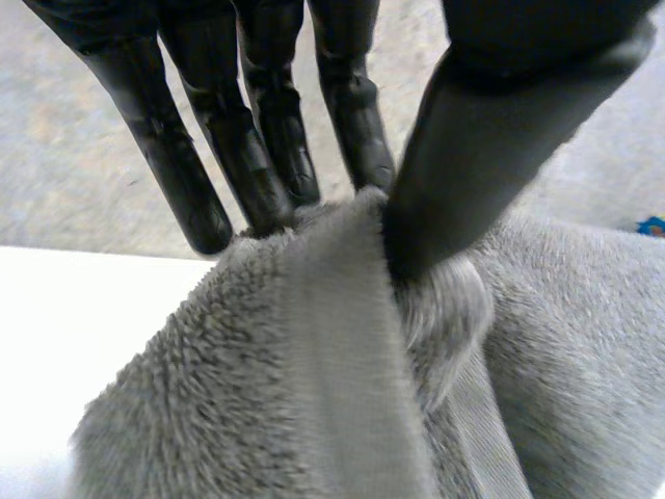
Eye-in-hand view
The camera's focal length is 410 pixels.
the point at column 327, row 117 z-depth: 64.9 centimetres
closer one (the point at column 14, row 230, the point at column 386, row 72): the point at column 14, row 230
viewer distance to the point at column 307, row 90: 61.7 centimetres
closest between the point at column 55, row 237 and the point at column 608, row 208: the point at column 55, row 237
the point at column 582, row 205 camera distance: 109.3 centimetres
